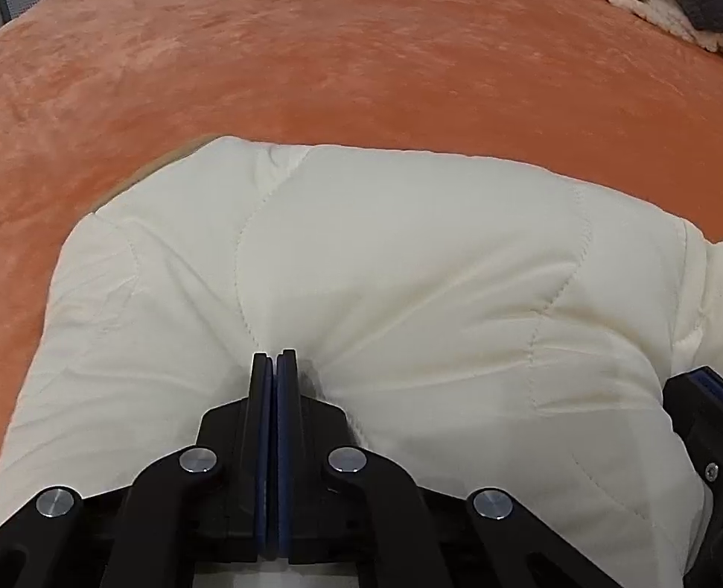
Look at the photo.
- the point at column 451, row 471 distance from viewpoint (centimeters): 9.1
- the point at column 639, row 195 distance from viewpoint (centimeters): 25.8
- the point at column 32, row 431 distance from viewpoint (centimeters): 9.6
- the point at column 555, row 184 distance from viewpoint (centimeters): 13.9
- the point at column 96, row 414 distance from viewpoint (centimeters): 10.0
